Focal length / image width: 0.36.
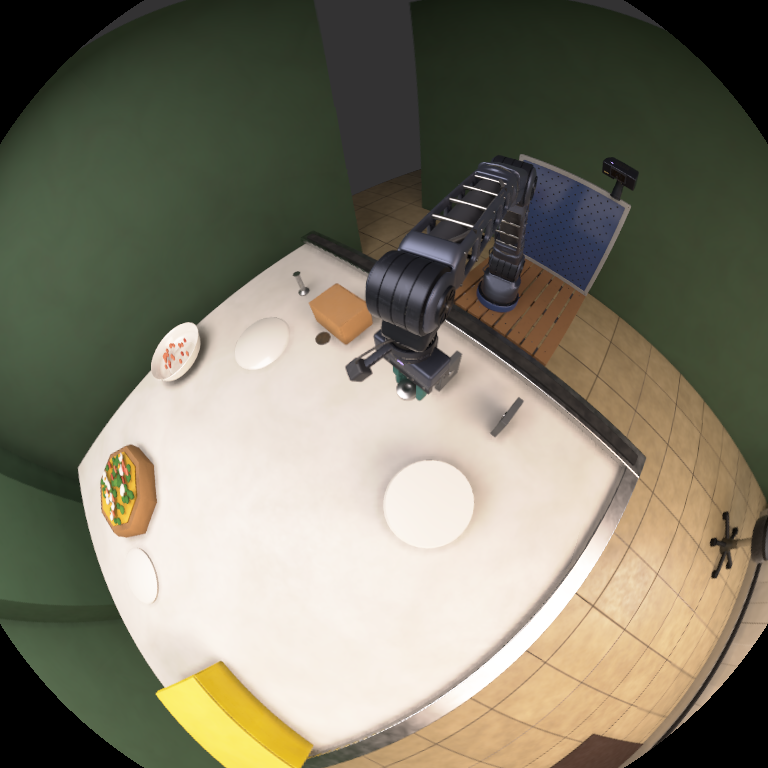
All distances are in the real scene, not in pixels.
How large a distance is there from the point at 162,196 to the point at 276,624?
2270 millimetres

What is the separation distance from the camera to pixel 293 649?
57.5 centimetres

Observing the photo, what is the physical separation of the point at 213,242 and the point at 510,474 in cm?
223.2

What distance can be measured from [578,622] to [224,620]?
2.060 meters

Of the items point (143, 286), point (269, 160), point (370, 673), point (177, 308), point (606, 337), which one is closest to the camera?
point (370, 673)

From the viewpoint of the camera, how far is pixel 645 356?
1819mm

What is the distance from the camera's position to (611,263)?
5.856ft

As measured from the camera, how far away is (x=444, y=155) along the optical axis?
7.423ft

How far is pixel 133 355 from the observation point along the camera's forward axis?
147.5 cm

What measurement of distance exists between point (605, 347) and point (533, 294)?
4.942 feet

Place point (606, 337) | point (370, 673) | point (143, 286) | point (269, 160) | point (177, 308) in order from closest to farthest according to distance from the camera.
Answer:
point (370, 673) → point (143, 286) → point (269, 160) → point (177, 308) → point (606, 337)

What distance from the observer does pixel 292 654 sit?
56.4 centimetres

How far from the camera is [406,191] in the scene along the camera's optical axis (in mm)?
3464

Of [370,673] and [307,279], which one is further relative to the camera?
[307,279]

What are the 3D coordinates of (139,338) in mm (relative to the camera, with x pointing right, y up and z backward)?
(-1845, 343, -1456)

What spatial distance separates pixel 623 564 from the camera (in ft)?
3.595

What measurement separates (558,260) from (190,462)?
2.010m

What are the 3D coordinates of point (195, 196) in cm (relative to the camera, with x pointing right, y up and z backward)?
(-123.7, 123.0, -118.5)

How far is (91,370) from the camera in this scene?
1196 mm

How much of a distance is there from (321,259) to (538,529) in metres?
1.636

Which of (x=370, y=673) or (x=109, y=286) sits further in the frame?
(x=109, y=286)

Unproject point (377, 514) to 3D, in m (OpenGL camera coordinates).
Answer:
(-0.021, -0.414, -0.799)

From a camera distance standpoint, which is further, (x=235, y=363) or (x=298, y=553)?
(x=235, y=363)
